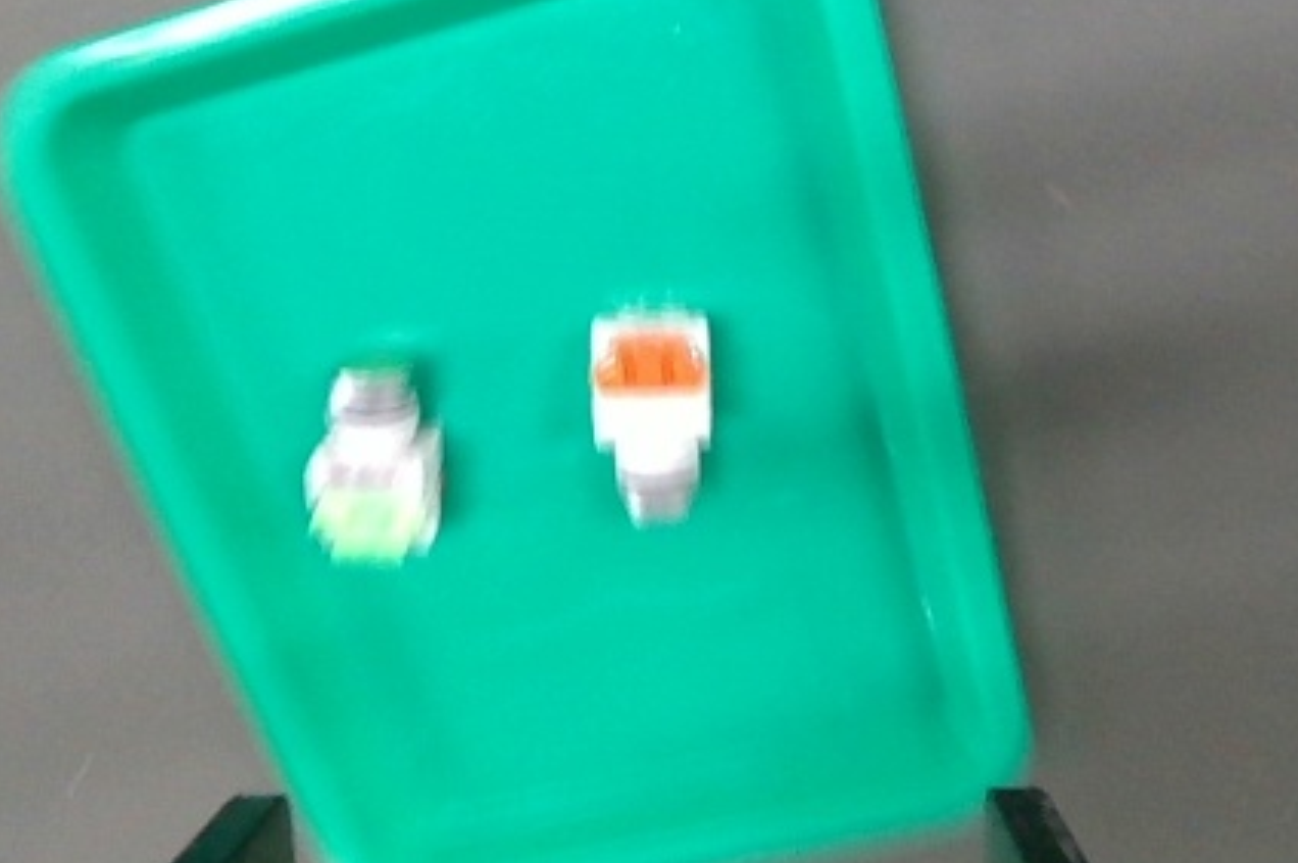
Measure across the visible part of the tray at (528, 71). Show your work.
True size ≈ 26.5 cm
Edge pixels: (168, 538), (945, 305)
Size in pixels = sqrt((945 - 168)^2 + (538 - 305)^2) = 811 px
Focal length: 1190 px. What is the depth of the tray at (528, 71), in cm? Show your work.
Depth = focal length * true size / size in pixels = 1190 * 26.5 / 811 = 38.9 cm
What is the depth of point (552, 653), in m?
0.440
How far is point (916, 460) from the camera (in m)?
0.390
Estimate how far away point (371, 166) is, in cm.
37.7
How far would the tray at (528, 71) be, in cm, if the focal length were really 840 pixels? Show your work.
Depth = focal length * true size / size in pixels = 840 * 26.5 / 811 = 27.4 cm
